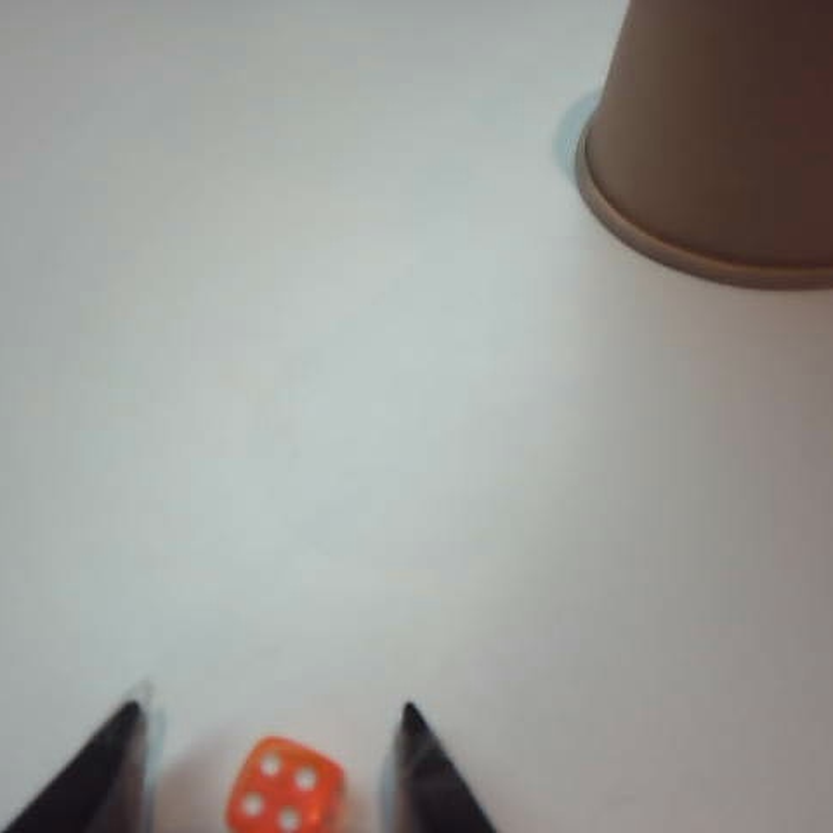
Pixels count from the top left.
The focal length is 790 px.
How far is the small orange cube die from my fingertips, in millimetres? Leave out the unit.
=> 7
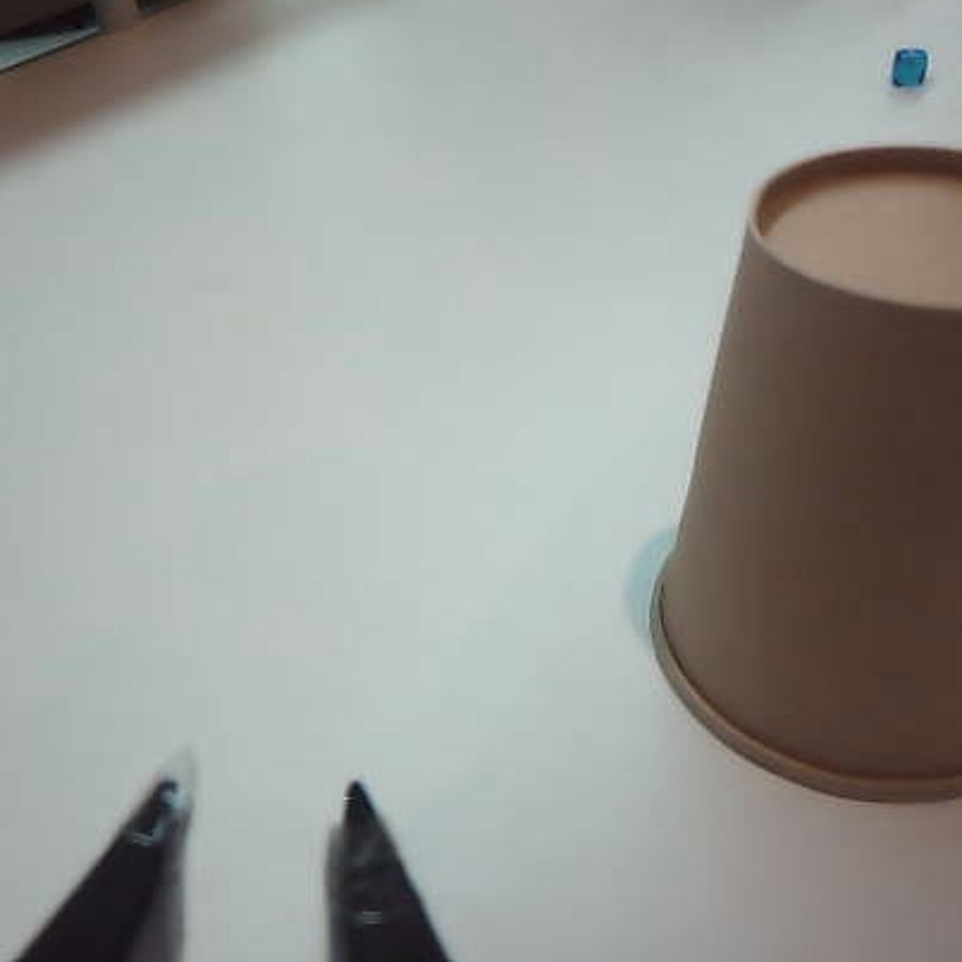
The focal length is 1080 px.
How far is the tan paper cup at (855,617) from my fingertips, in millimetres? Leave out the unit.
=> 119
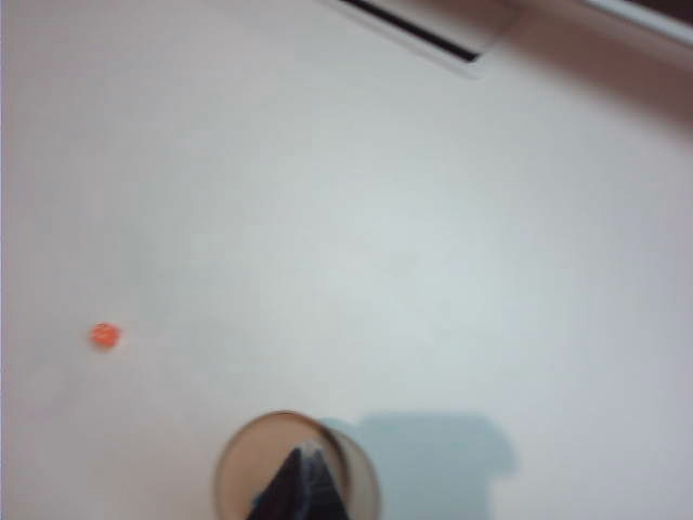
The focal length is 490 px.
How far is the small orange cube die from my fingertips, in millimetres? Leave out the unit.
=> 251
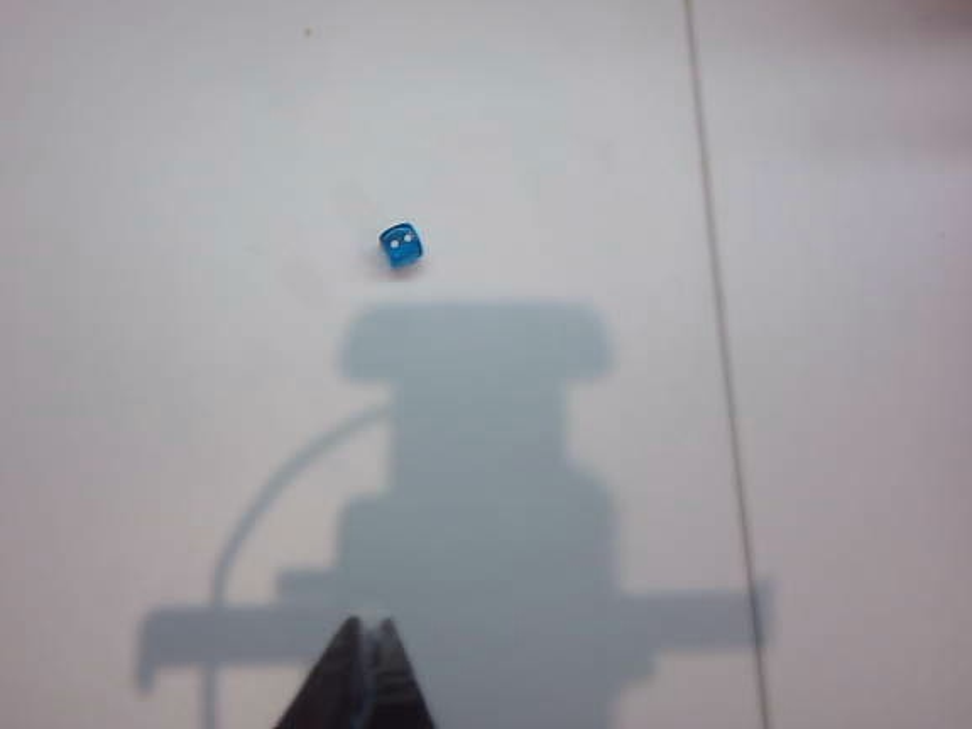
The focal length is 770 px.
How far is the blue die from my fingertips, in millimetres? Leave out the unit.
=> 168
